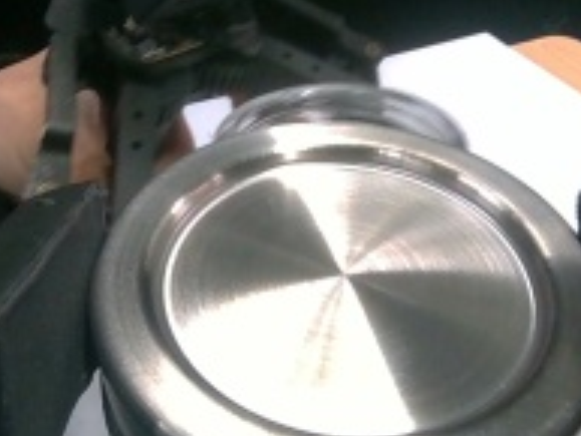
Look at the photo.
**I want to know how far the lid @ (x=350, y=326) is from the camera. No need to be exact. Answer in a sentence.**
The camera is 3 inches from the lid @ (x=350, y=326).

**In this image, which is closer: point (x=477, y=224) or point (x=428, y=79)? Answer in a sentence.**
That would be point (x=477, y=224).

**From this vantage point, how far off is point (x=537, y=1)? No need to be exact. Tell me briefly.**
About 52 inches from the camera.

**Which one is more distant from the lens: point (x=462, y=178) or point (x=350, y=67)? Answer in a sentence.**
Point (x=350, y=67) is further away.

**Estimate how far from the lens point (x=221, y=169) is. No need to be exact. Tell me briefly.**
Somewhere near 4 inches.

